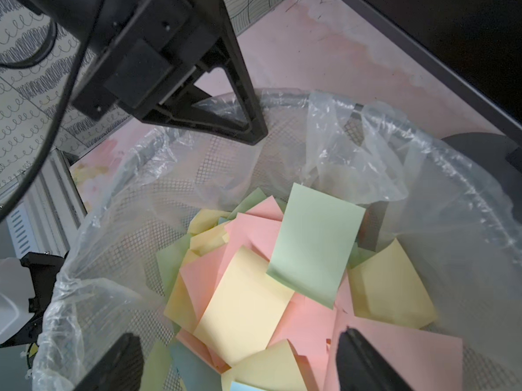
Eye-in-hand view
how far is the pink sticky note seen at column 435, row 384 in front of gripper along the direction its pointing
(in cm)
4.1 cm
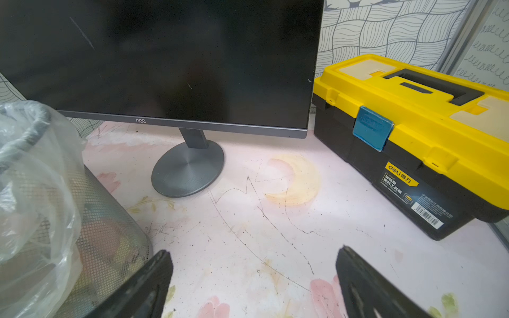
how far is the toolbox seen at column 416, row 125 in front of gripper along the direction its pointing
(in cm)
19.4 cm
